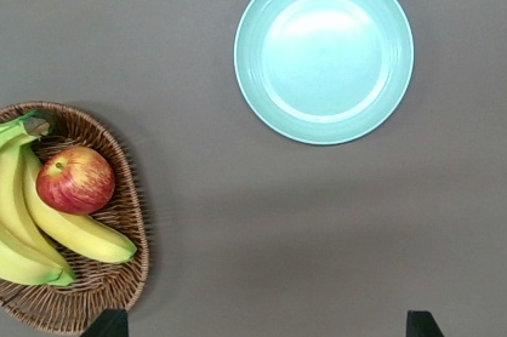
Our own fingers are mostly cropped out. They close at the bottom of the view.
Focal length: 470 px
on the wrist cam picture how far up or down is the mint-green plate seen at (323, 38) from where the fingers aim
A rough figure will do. Up: 0.15 m
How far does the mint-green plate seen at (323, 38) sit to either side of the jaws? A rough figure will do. Right: 0.04 m
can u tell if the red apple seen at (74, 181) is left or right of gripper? Left
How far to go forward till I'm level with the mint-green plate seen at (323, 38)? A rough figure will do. 0.38 m
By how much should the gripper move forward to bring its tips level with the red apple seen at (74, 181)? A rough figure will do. 0.32 m
